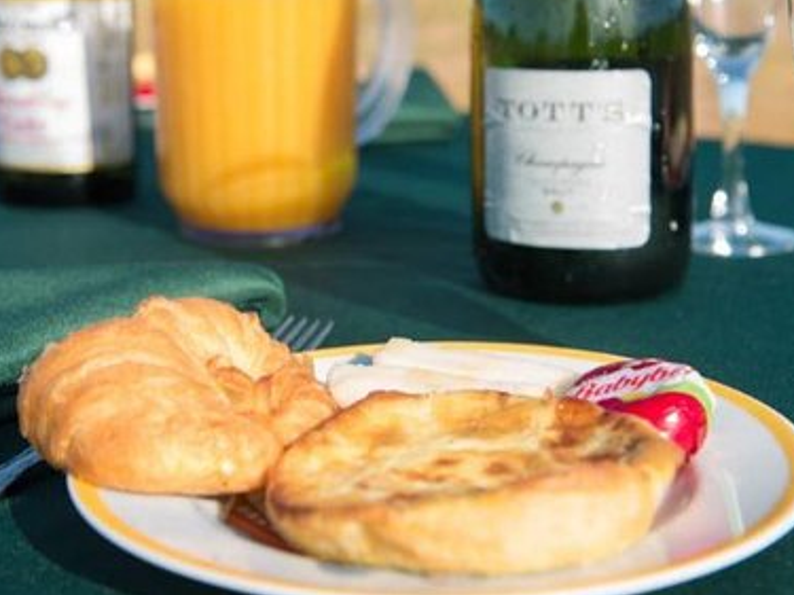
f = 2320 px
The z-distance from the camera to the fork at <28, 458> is 656 millimeters.
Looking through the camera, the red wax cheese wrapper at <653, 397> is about 636 millimeters away.
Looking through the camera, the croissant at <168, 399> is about 613 millimeters away.
